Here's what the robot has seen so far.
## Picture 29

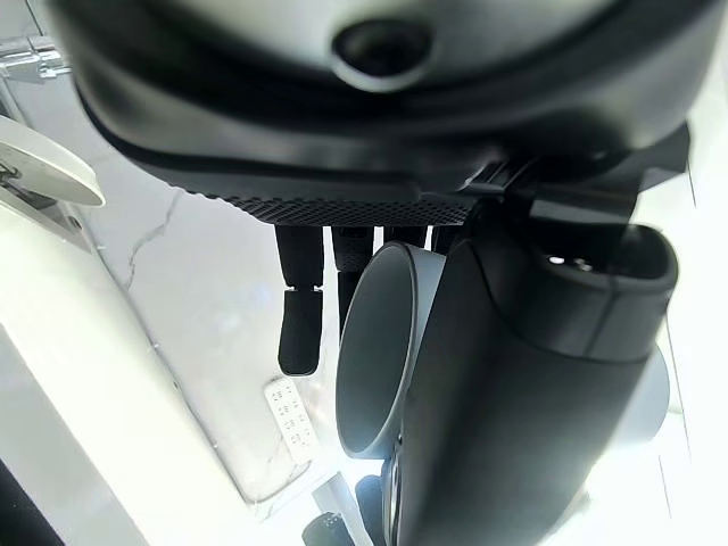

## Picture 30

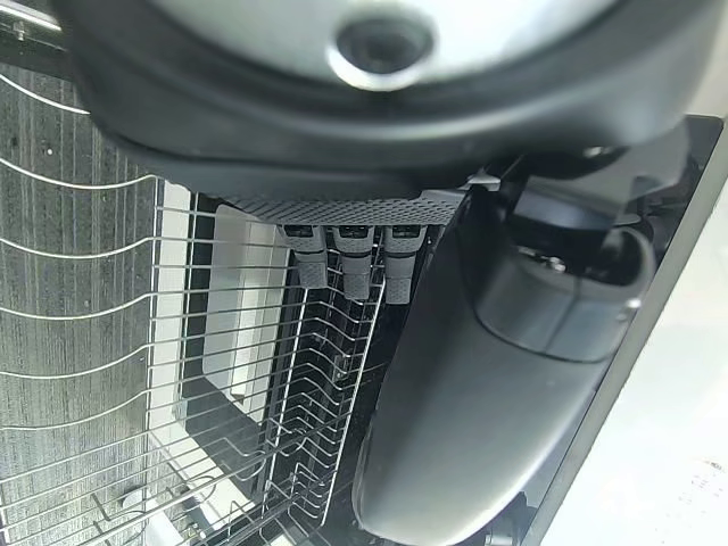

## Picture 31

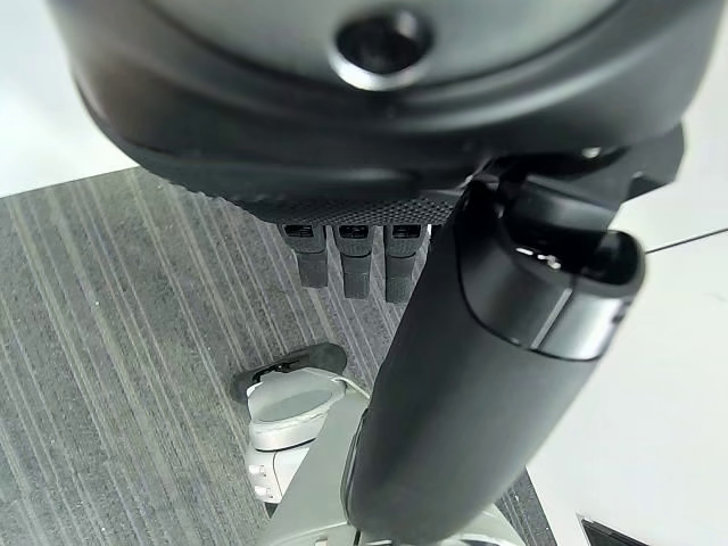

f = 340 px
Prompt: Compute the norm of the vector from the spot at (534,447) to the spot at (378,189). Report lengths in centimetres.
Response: about 6.2 centimetres

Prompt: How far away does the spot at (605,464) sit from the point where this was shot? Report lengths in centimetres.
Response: about 48.9 centimetres

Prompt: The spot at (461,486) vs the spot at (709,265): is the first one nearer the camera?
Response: yes

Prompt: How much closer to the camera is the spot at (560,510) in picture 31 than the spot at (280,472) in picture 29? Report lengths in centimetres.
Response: 16.1 centimetres

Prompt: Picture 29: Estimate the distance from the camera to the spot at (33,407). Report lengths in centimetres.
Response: about 21.7 centimetres

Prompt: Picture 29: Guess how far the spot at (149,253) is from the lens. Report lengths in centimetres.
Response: about 64.1 centimetres

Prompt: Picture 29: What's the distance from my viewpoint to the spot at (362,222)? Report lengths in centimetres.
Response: about 10.6 centimetres

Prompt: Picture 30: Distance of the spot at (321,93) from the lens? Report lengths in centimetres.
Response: about 4.5 centimetres

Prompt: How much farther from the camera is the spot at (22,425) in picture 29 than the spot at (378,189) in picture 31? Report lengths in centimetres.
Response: 15.3 centimetres

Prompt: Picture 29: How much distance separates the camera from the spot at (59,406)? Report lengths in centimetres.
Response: about 22.4 centimetres

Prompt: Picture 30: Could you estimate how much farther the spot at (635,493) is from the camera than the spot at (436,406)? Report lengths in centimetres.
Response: about 15.8 centimetres

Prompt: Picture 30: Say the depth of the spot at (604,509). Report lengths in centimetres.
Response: about 23.0 centimetres

